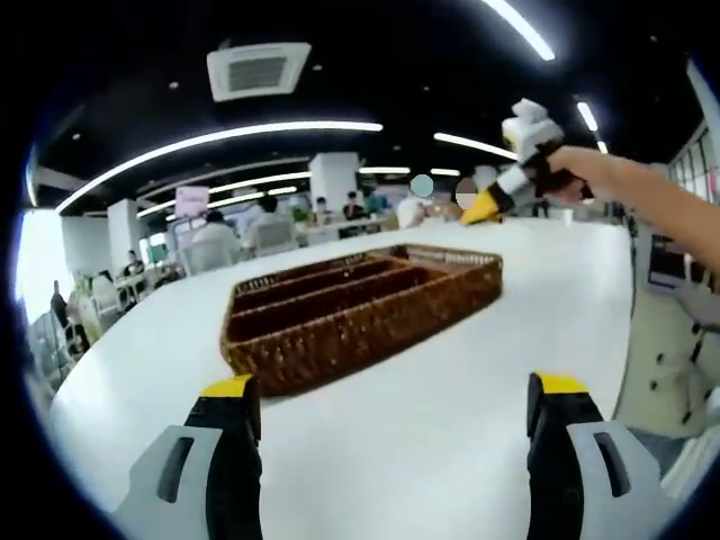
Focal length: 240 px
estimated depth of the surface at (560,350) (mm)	167
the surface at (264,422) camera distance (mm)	135
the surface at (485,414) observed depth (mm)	127
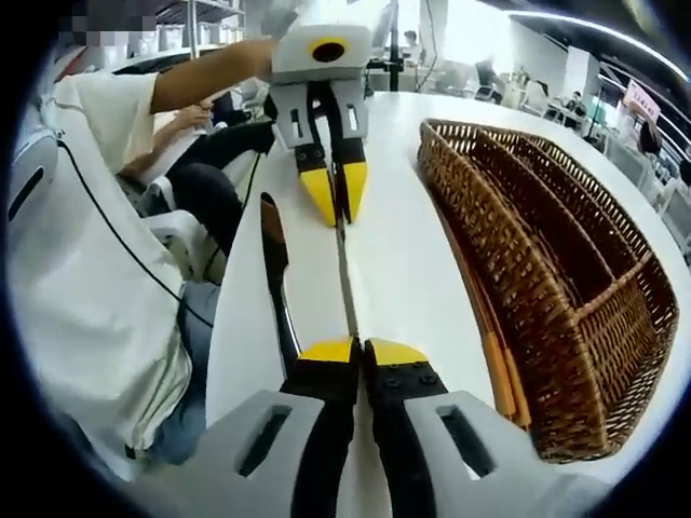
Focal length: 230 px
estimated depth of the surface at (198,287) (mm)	372
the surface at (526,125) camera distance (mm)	480
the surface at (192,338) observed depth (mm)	284
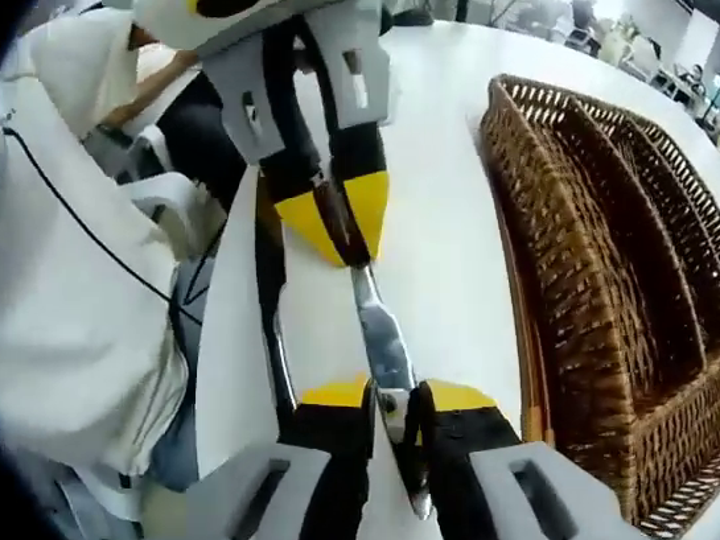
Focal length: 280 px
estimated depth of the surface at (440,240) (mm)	157
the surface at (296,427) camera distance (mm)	69
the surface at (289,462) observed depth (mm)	54
